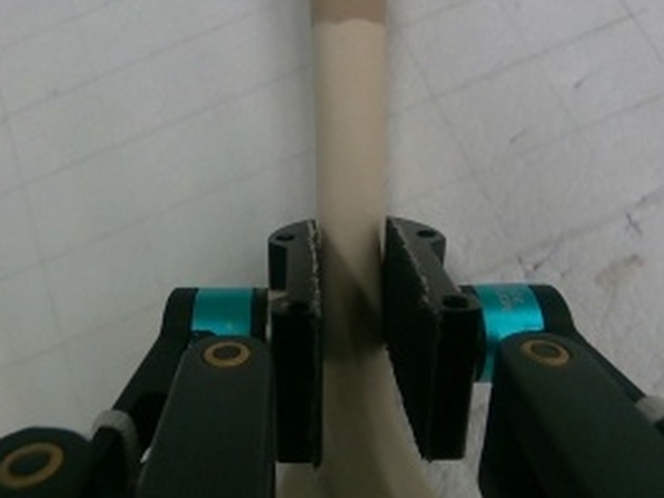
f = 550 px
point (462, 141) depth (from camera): 11.7 centimeters
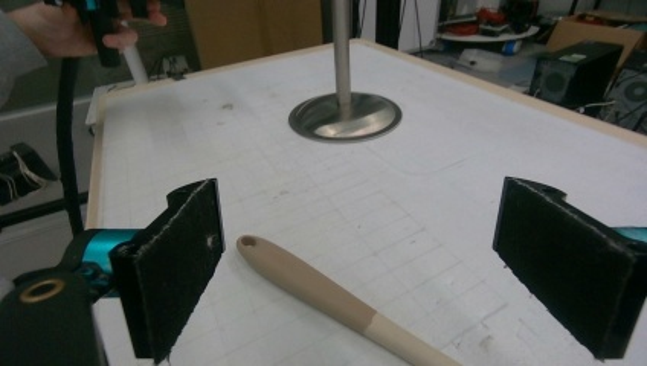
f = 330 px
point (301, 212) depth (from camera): 28.9 centimeters
